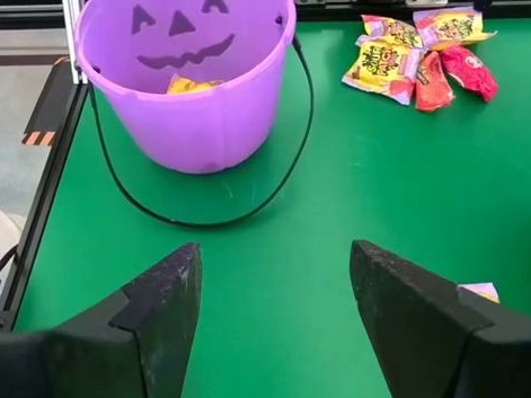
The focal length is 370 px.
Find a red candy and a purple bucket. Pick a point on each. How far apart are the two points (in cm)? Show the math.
Red candy: at (463, 67), depth ≈ 40.4 cm
Purple bucket: at (206, 40), depth ≈ 39.1 cm
Gap across the image ≈ 28.6 cm
Depth gap = 40.4 - 39.1 = 1.3 cm
Total distance = sqrt(gap across the image^2 + depth gap^2) = sqrt(28.6^2 + 1.3^2) = 28.6 cm
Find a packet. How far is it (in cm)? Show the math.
Location: (449, 27)
Edges: (418, 32), (481, 22)
Apparent span = sqrt((481 - 418)^2 + (32 - 22)^2) = 64 px
True span ≈ 7.5 cm
Depth = focal length * true span / apparent span = 370 * 7.5 / 64 = 43.4 cm
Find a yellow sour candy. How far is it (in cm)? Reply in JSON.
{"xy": [180, 83], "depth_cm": 40.8}
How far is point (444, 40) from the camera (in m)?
0.43
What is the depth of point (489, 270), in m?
0.31
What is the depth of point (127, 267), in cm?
33.1
